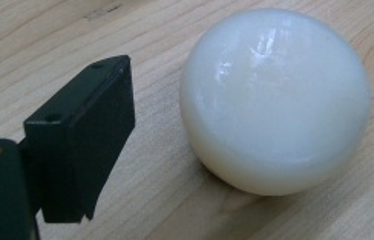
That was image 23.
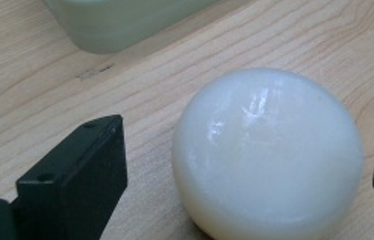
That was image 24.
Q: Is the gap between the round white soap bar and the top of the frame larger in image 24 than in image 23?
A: yes
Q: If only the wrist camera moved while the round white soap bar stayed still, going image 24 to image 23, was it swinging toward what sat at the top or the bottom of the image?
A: the bottom
